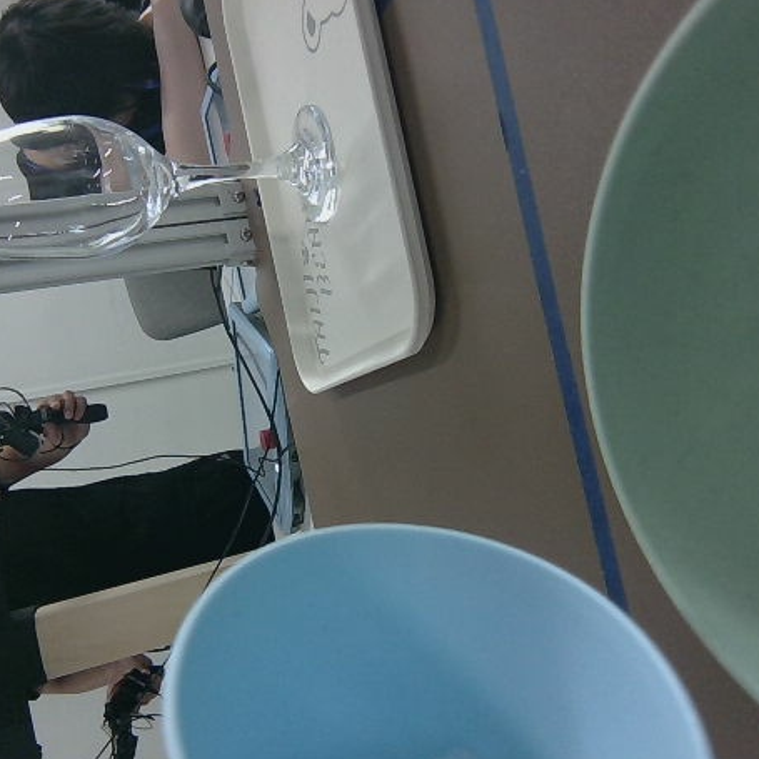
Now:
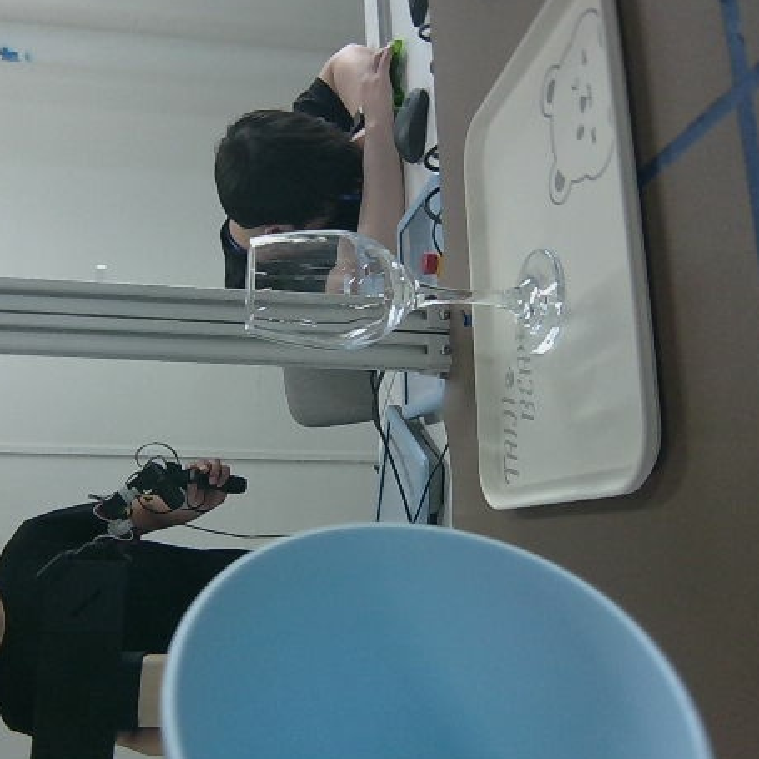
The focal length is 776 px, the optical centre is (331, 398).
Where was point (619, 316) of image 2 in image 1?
[382, 165]
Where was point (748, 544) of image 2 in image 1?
[521, 386]
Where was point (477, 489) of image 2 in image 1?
[297, 376]
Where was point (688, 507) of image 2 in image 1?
[468, 358]
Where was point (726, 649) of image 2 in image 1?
[518, 495]
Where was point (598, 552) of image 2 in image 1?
[404, 419]
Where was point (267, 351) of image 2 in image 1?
[50, 267]
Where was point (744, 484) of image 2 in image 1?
[510, 324]
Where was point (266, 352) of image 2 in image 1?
[48, 269]
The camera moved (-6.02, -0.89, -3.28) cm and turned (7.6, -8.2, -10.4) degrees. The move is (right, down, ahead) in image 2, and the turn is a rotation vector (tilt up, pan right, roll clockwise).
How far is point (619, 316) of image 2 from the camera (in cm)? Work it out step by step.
Match in image 1: (382, 165)
Lens distortion: small
Corrected for the turn = (382, 165) rotated by (-7.6, 8.2, 10.4) degrees = (524, 292)
Shift in x = 524 - 619 = -95 px
Pixels from centre = 524 - 331 = 193 px
Depth = (focal length × move right - pixels from centre × move ahead) / shift = (776 × (-6.02) - 193 × (-3.28)) / (-95) = (-4671.52 - (-633.04)) / (-95) = -4038.48 / (-95) = 42.5 cm
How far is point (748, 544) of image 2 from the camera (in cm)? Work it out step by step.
Match in image 1: (521, 386)
Lens distortion: small
Corrected for the turn = (521, 386) rotated by (-7.6, 8.2, 10.4) degrees = (635, 538)
Shift in x = 635 - 748 = -113 px
Pixels from centre = 635 - 331 = 304 px
Depth = (focal length × move right - pixels from centre × move ahead) / shift = (776 × (-6.02) - 304 × (-3.28)) / (-113) = (-4671.52 - (-997.12)) / (-113) = -3674.4 / (-113) = 32.5 cm
